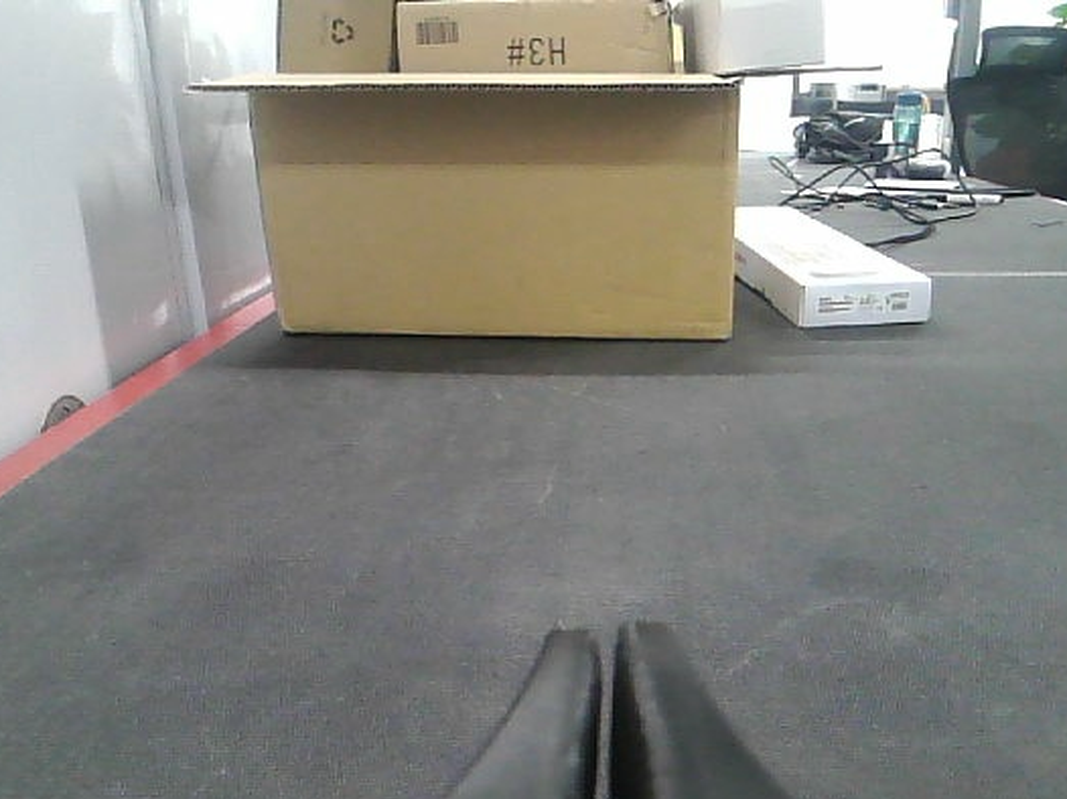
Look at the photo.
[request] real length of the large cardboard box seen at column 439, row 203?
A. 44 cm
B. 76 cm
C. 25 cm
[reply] A
